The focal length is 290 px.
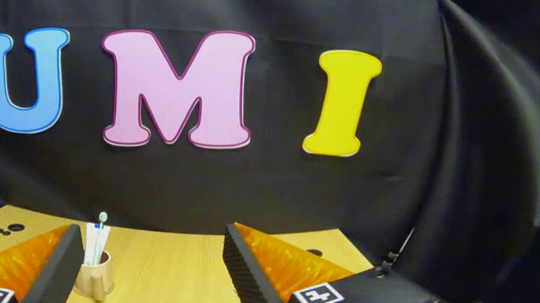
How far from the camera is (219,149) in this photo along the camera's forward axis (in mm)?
685

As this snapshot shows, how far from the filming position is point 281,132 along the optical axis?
71.0 cm

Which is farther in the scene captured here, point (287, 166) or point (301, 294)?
point (287, 166)

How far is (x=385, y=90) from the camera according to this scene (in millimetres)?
727

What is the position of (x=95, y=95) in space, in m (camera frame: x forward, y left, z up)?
(0.564, 0.403, 0.142)

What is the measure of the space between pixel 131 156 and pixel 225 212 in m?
0.309

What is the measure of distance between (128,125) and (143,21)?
28.1 cm

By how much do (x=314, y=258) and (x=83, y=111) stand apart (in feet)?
2.178

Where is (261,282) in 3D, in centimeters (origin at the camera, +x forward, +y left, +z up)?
(10.4, -0.2, -5.8)

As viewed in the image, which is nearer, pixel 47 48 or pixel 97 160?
pixel 47 48

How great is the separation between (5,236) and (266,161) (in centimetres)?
74.8

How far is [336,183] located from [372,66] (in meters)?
0.360

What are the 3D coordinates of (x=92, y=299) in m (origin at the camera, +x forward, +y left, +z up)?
(0.434, 0.303, -0.369)

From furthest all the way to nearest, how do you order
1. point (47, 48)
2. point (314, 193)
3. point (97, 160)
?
point (314, 193), point (97, 160), point (47, 48)

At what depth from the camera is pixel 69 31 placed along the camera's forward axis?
19.14 inches

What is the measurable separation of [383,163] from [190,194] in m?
0.557

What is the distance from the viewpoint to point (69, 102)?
55.3cm

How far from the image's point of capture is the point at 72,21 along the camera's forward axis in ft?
1.577

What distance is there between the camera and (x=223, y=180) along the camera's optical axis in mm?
727

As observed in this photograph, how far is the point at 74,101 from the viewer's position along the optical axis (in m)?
0.556

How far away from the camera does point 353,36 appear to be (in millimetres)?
668

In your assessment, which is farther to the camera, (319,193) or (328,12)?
(319,193)

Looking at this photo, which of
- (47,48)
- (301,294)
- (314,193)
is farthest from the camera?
(314,193)
